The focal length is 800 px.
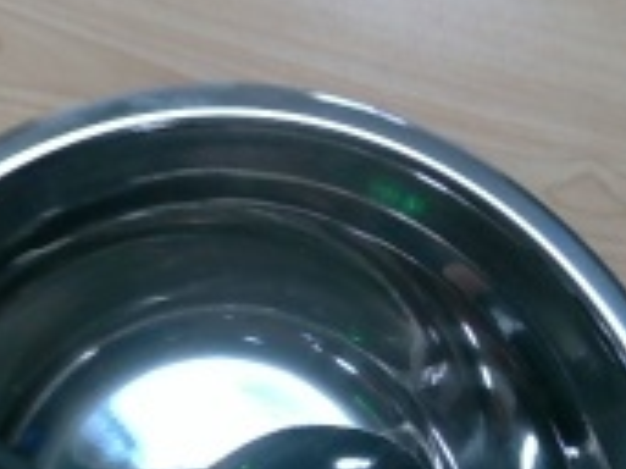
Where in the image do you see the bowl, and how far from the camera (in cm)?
[239,111], 13.1 cm

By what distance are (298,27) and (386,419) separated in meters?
0.103

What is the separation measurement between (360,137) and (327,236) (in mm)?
21

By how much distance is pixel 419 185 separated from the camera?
0.447ft

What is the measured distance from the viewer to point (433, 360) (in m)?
0.149

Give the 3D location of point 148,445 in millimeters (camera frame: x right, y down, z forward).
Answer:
(-31, 39, 145)

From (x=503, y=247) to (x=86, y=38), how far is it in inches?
4.51

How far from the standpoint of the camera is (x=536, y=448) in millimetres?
139

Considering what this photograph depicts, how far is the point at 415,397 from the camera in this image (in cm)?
15.1

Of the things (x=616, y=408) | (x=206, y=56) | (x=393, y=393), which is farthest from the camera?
(x=206, y=56)

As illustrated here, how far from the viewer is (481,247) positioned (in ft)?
0.450

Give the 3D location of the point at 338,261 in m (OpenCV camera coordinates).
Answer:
(0.004, 0.005, 0.148)

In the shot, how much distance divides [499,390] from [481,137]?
76 millimetres

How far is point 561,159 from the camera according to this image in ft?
0.657

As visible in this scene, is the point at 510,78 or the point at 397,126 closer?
the point at 397,126

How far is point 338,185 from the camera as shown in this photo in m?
0.140

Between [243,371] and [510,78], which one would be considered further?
[510,78]

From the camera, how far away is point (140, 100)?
0.419 ft
